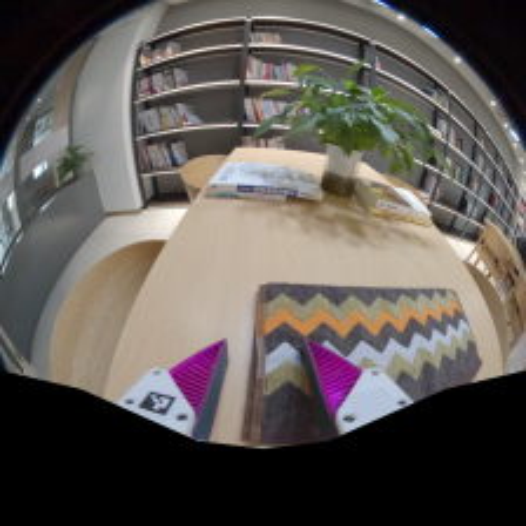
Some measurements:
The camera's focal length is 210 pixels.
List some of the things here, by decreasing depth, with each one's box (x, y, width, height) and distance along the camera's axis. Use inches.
wooden chair: [181, 155, 47, 47], 29.8 in
book: [204, 162, 120, 38], 18.1 in
book: [355, 178, 75, 43], 16.8 in
green potted plant: [254, 61, 197, 134], 10.5 in
zigzag patterned cloth: [244, 284, 237, 160], 7.2 in

